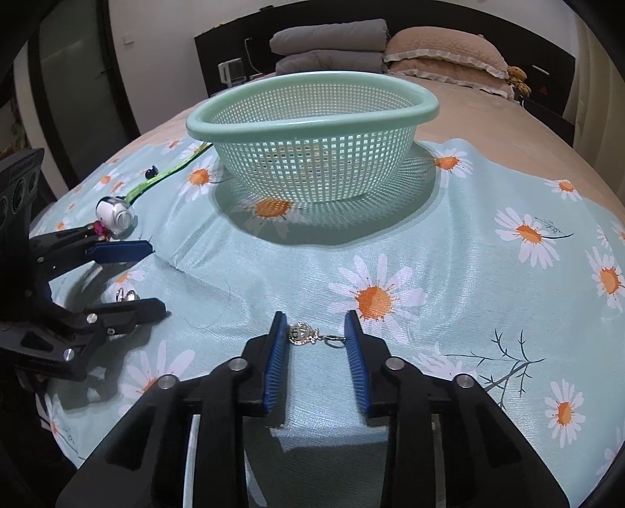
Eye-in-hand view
I want to know how far the spot at pixel <195, 165> is from the camera. I need it in centimeters. No need to be exact. Say it as you would aloud. Answer: twenty-four centimetres
Estimate depth: the spot at pixel <322, 414>. I need it in centimeters. No need to be exact. Say it as you would aloud. Answer: eight centimetres
From the camera's point of view, which is nearer: the spot at pixel <350, 58> or the spot at pixel <416, 248>? Answer: the spot at pixel <416, 248>
What's the depth to the spot at pixel <372, 454>? I need it in centimeters. No need to be exact. Say it as you would aloud. Answer: seven centimetres
How far does the spot at pixel <416, 248> sit from the spot at pixel <163, 208>? I need it in centimeters. No need to be exact. Say it as you would aloud. Answer: twenty-two centimetres
Which has more distance from the camera: the spot at pixel <163, 208> or the spot at pixel <360, 257>? Answer: the spot at pixel <163, 208>
